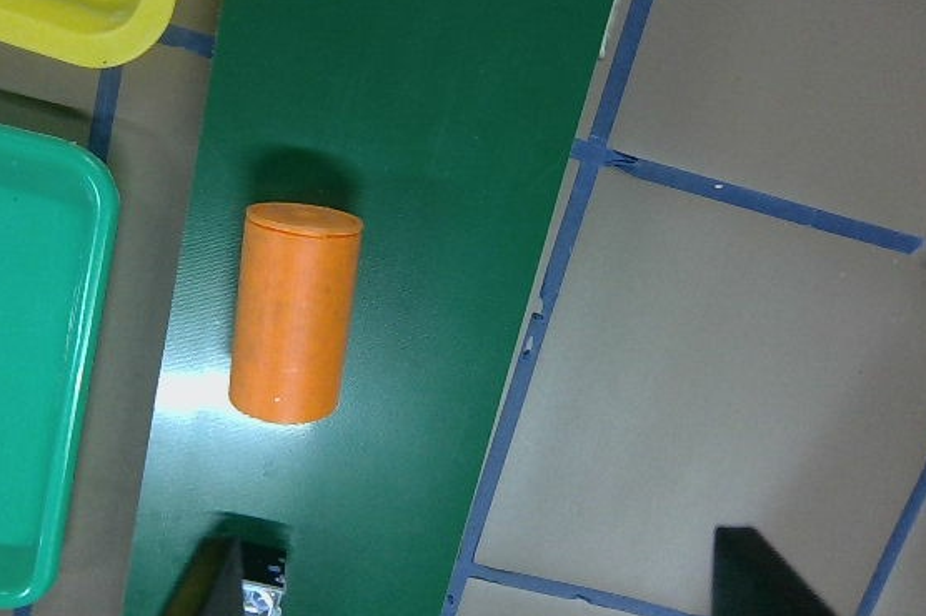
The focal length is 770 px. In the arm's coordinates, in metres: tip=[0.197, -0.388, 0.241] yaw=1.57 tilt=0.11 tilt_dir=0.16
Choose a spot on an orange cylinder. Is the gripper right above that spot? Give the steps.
Orange cylinder: pixel (298, 248)
Spot straight below the gripper: (436, 325)
Error right in the image ≈ -0.052 m
Error up in the image ≈ 0.041 m
Image right, in the arm's axes = (cos(yaw), sin(yaw)) = (cos(1.57), sin(1.57)) = (0.001, 1.000)
Image up, in the arm's axes = (-sin(yaw), cos(yaw)) = (-1.000, 0.001)
Move = error right × image right + error up × image up = -0.052 × (0.001, 1.000) + 0.041 × (-1.000, 0.001) = (-0.041, -0.052) m
Goal = tip + move = (0.197, -0.388) + (-0.041, -0.052) = (0.156, -0.440) m
Distance to move = √((-0.041)² + (-0.052)²) = 0.066 m
Lined up (within 0.02 m)? 0.066 ≥ 0.02, so no
